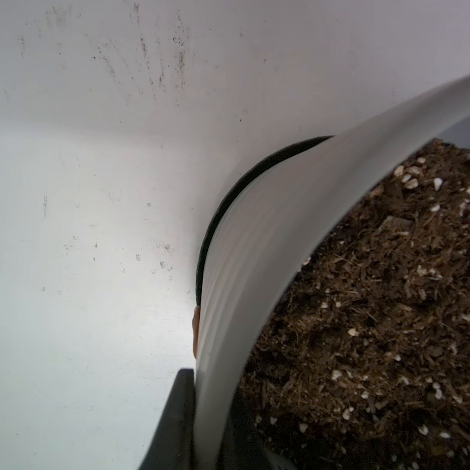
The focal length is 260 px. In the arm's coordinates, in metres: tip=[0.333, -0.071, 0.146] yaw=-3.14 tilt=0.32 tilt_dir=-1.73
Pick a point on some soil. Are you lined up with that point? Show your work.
Soil: at (409, 366)
Spot straight below the gripper: (207, 380)
Offset right in the image: about 0.099 m
Offset up in the image: about -0.014 m (as if seen from straight overhead; perspective puts the point's pixel above the landing spot)
Image right, in the arm's axes = (cos(yaw), sin(yaw)) = (cos(-3.14), sin(-3.14)) = (-1.000, -0.002)
Image up, in the arm's axes = (-sin(yaw), cos(yaw)) = (0.002, -1.000)
Move = offset right * image right + offset up * image up = 0.099 * (-1.000, -0.002) + (-0.014) * (0.002, -1.000) = (-0.099, 0.014) m
New position = tip + move = (0.333, -0.071) + (-0.099, 0.014) = (0.234, -0.057) m
Distance to move = sqrt((-0.099)^2 + 0.014^2) = 0.100 m
Lined up (within 0.02 m)? 0.100 >= 0.02, so no
